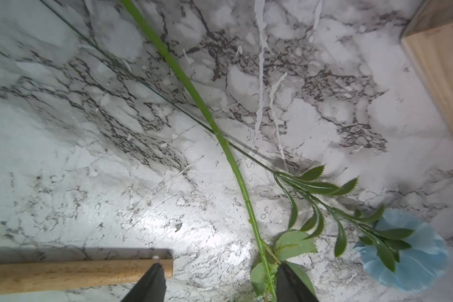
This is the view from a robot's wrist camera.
From fingertips to the blue bloom, what's the distance?
=> 205 mm
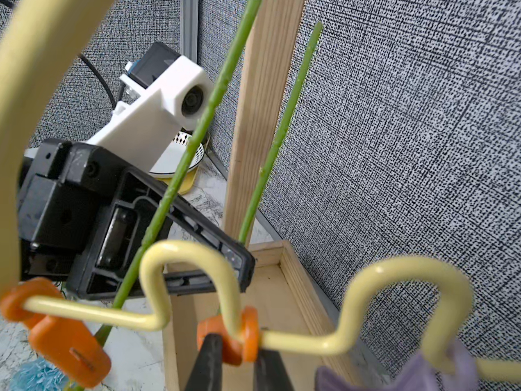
From fingertips to the orange clip at (63, 341), what's the distance?
=> 76 mm
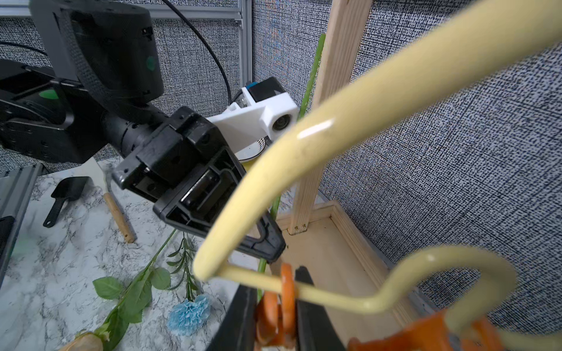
From fingertips to the blue flower, what's the distance?
=> 324 mm
